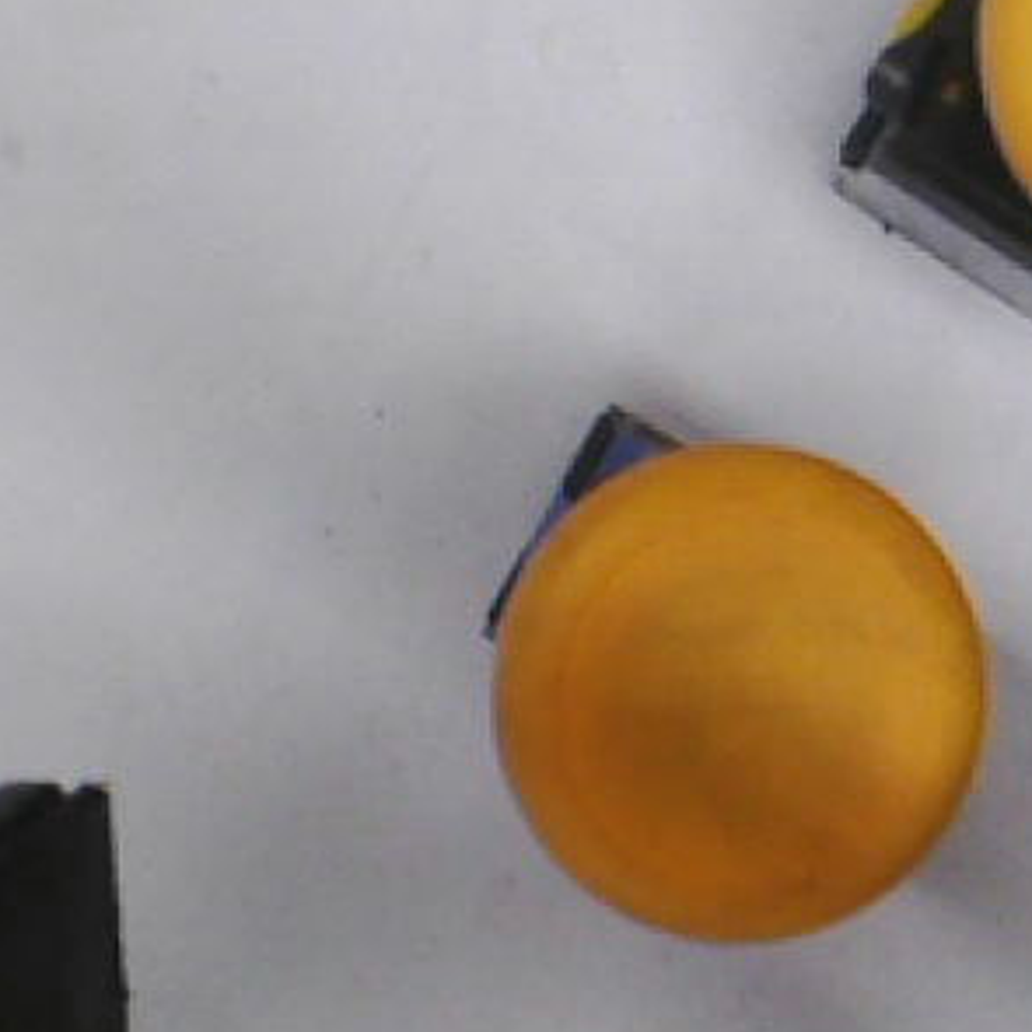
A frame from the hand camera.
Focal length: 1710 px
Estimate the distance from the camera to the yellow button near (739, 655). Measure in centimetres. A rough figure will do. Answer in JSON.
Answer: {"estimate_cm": 13}
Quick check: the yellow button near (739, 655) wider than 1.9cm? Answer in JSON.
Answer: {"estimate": true}
